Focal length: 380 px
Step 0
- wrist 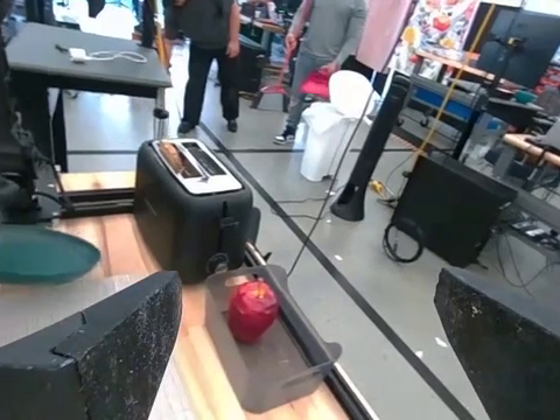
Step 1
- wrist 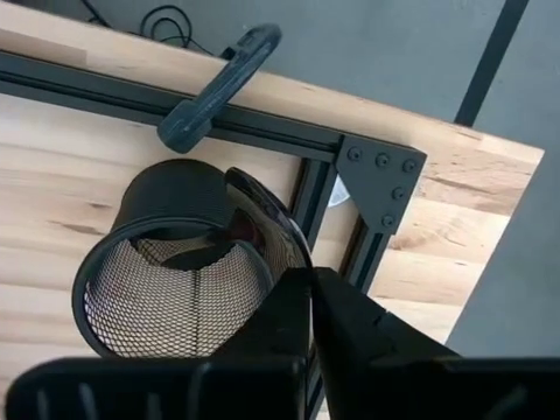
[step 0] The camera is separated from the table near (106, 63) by 1.20 m.
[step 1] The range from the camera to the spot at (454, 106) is 1.23 m.
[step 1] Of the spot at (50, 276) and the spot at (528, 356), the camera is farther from the spot at (528, 356).
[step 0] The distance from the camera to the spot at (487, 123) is 3.18 m.
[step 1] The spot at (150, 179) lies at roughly 0.22 m from the camera.
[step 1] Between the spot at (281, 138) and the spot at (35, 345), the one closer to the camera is the spot at (281, 138).
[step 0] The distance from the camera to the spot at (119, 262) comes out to 0.67 m.
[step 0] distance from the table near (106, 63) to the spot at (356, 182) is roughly 1.88 m
